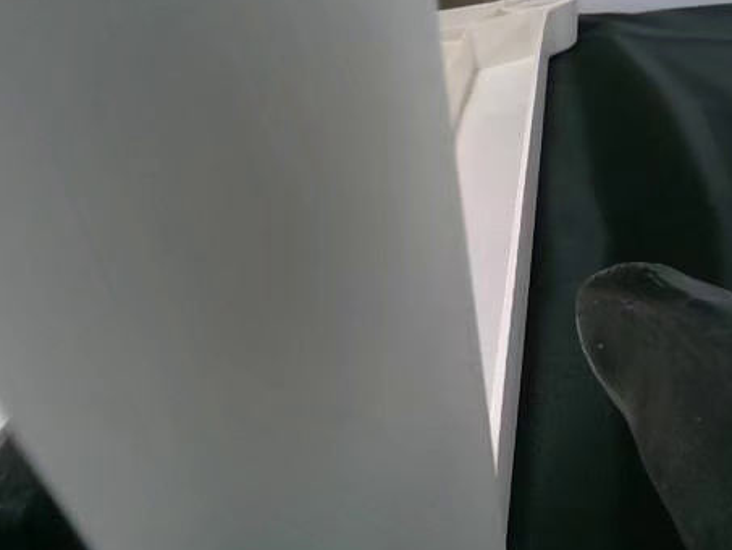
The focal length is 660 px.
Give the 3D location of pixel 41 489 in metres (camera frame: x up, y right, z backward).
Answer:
(-0.021, -0.032, -0.063)

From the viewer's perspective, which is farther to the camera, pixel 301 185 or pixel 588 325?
pixel 588 325

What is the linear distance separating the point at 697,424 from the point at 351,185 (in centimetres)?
4.8

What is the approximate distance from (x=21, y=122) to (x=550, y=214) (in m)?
0.289

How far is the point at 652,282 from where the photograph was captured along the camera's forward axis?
87 mm

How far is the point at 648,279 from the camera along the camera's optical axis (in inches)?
3.46

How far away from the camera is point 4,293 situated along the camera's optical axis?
0.171 feet

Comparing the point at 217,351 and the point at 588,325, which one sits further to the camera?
the point at 588,325

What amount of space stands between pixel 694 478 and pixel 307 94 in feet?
0.192

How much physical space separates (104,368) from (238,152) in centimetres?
2.3

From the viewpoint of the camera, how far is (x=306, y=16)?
0.047 metres

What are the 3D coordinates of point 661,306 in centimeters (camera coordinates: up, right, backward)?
(-0.4, 3.6, -8.1)

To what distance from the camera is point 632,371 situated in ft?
0.281

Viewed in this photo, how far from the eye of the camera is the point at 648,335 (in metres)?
0.081

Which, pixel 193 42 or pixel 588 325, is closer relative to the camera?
pixel 193 42

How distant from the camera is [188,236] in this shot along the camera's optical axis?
49mm

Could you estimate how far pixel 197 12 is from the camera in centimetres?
4.3

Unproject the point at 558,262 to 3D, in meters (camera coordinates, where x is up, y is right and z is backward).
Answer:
(0.005, 0.080, -0.275)

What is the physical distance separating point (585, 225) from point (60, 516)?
10.61 inches

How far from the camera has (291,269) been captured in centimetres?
5.2
